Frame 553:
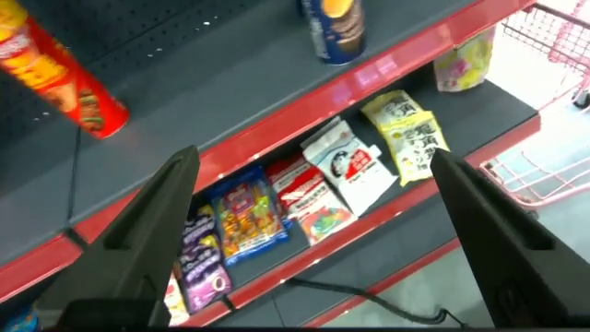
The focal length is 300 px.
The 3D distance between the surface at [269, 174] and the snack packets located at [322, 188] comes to 0.19 m.
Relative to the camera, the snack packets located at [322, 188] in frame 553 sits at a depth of 0.74 m.
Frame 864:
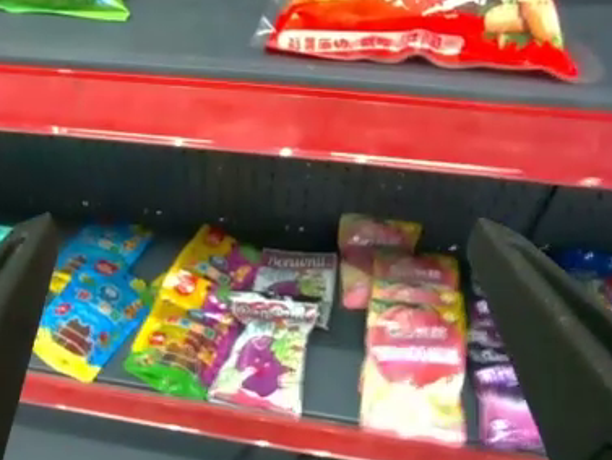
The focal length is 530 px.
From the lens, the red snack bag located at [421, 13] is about 0.32 m away.
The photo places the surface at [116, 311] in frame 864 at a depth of 0.66 m.
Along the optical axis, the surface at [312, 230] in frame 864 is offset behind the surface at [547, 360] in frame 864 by 0.69 m.
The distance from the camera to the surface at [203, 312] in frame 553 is 0.72 m.
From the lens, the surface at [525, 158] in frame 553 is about 1.12 m away.
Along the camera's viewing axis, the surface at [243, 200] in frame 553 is 0.80 m out.
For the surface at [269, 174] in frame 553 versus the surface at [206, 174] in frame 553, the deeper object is the surface at [269, 174] in frame 553.
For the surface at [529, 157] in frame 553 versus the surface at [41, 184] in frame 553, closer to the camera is the surface at [41, 184] in frame 553.
